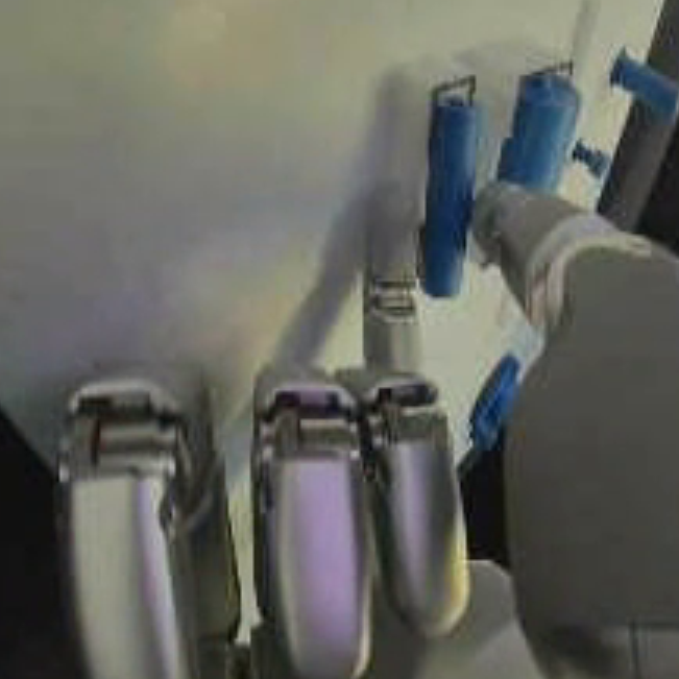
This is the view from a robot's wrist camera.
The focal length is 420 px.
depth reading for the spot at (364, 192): 12 centimetres
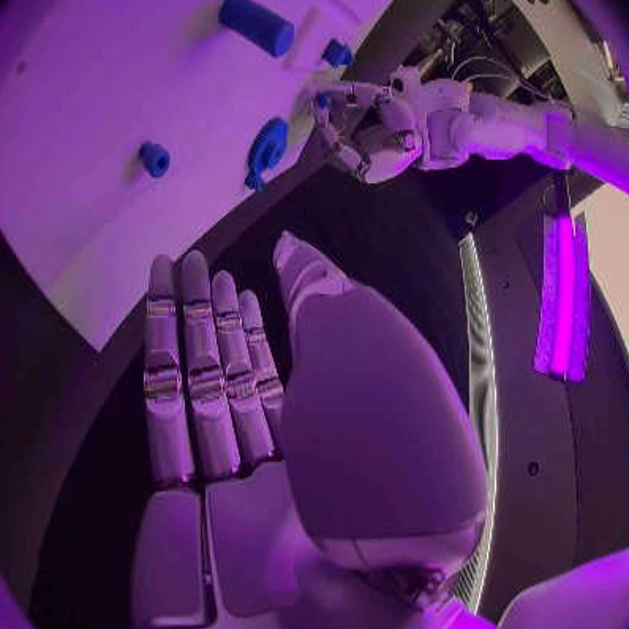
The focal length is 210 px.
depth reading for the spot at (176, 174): 13 centimetres
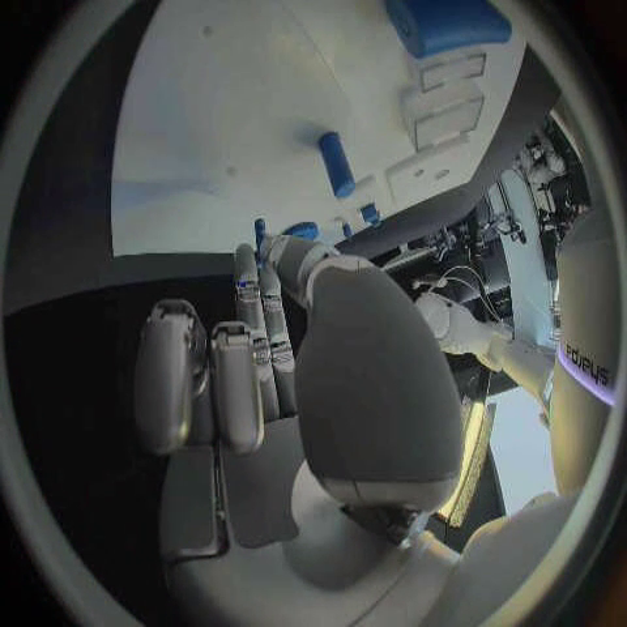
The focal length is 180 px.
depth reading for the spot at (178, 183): 9 centimetres
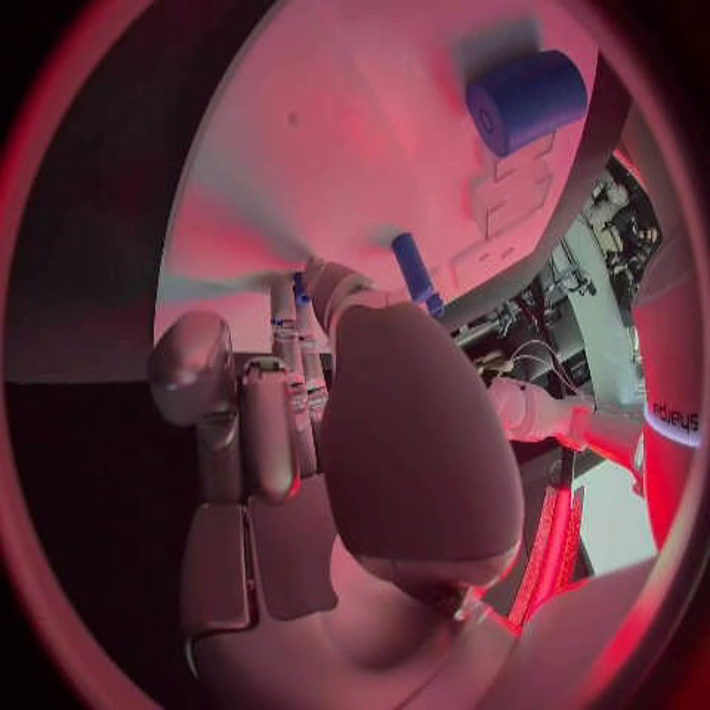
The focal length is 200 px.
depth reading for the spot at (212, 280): 10 centimetres
